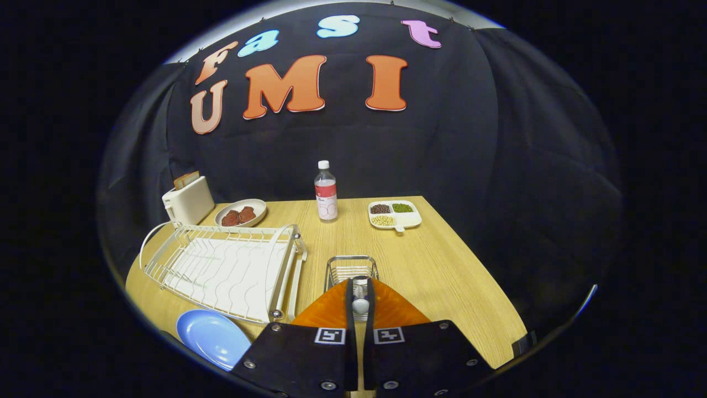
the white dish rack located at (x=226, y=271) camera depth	29.3 centimetres
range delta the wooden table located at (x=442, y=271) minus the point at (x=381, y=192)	-41.3 centimetres
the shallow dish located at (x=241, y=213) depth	52.3 centimetres
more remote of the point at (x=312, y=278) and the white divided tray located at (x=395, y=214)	the white divided tray located at (x=395, y=214)
